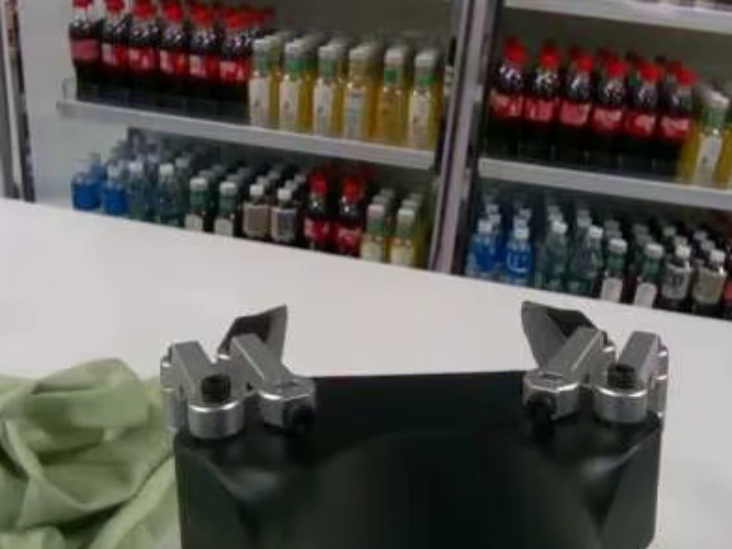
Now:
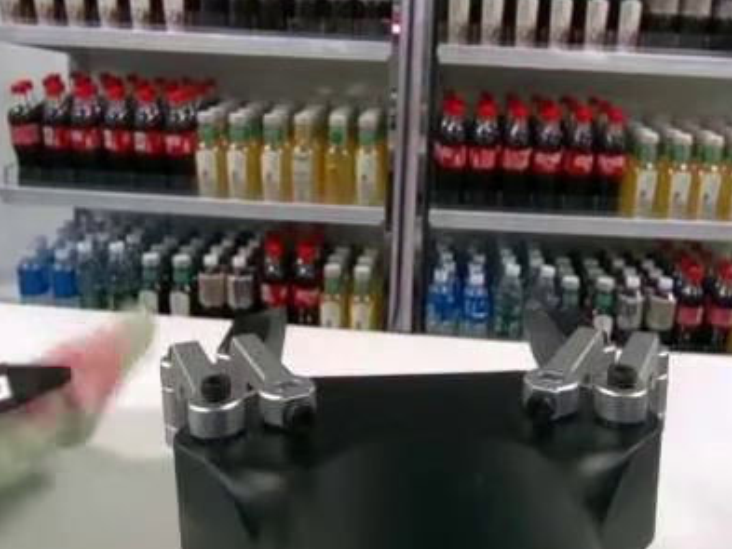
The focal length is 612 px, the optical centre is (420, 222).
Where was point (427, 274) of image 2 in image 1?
[471, 223]
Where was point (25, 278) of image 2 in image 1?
[78, 192]
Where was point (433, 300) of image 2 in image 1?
[474, 250]
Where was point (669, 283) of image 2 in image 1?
[721, 257]
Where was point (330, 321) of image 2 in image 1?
[370, 259]
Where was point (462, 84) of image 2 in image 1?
[525, 31]
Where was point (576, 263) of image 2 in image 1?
[625, 227]
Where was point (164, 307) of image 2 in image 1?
[209, 232]
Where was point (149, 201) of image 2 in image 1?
[201, 127]
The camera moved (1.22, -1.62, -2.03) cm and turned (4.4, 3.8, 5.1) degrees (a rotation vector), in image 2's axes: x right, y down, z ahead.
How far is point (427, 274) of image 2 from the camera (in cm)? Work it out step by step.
In image 1: (471, 223)
Lens distortion: small
With the camera's turn undone = (471, 223) rotated by (-4.4, -3.8, -5.1) degrees = (432, 267)
Shift in y = 267 - 274 = -7 px, too small to triangulate
Depth by eye ≈ 141.4 cm
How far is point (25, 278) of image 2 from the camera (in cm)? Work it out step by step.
In image 1: (78, 192)
Lens distortion: small
With the camera's turn undone = (78, 192) rotated by (-4.4, -3.8, -5.1) degrees = (23, 272)
Shift in y = 272 - 278 = -6 px, too small to triangulate
Depth by eye ≈ 146.1 cm
